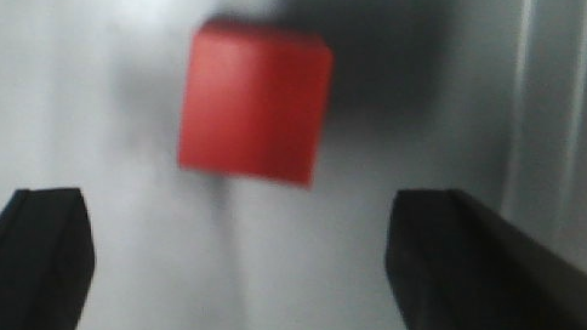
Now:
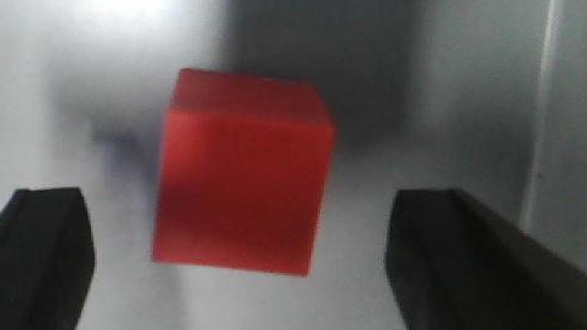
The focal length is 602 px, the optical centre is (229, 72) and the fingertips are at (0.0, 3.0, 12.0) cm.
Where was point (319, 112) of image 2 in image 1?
[320, 44]
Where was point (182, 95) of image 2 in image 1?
[205, 29]
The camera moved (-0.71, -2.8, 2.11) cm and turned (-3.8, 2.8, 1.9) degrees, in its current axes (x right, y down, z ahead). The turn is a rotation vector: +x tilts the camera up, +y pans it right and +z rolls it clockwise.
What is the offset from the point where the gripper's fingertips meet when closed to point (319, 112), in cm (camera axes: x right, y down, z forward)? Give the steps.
In image 1: (320, 44)
Lens distortion: small
With the camera's turn undone = (320, 44) rotated by (3.8, -2.8, -1.9) degrees = (289, 2)
Parallax in y = 2 - 112 = -110 px
Pixels from centre = 2 - 72 = -70 px
Depth = (focal length * move down - pixels from centre * move ahead) / parallax = (602 * (-2.8) - (-70) * 2.11) / (-110) = (-1685.6 - (-147.7)) / (-110) = -1537.9 / (-110) = 14.0 cm
Right of the camera = (x - centre x) * depth / focal length = (319 - 229) * 14.0 / 602 = 2.1 cm
Down from the camera = (y - centre y) * depth / focal length = (112 - 72) * 14.0 / 602 = 0.9 cm
From the fingertips = (right, down, depth) - fingertips = (2.1, 0.9, 14.0) - (0.0, 3.0, 12.0) = (2.1, -2.1, 2.0) cm
Between the fingers? no
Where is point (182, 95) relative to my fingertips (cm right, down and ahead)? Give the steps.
In image 1: (205, 29)
Lens distortion: small
With the camera's turn undone = (205, 29) rotated by (3.8, -2.8, -1.9) degrees = (173, -10)
Parallax in y = -10 - 95 = -105 px
Pixels from centre = -10 - 72 = -82 px
Depth = (focal length * move down - pixels from centre * move ahead) / parallax = (602 * (-2.8) - (-82) * 2.11) / (-105) = (-1685.6 - (-173.02)) / (-105) = -1512.58 / (-105) = 14.4 cm
Right of the camera = (x - centre x) * depth / focal length = (182 - 229) * 14.4 / 602 = -1.1 cm
Down from the camera = (y - centre y) * depth / focal length = (95 - 72) * 14.4 / 602 = 0.6 cm
From the fingertips = (right, down, depth) - fingertips = (-1.1, 0.6, 14.4) - (0.0, 3.0, 12.0) = (-1.1, -2.4, 2.4) cm
Between the fingers? no
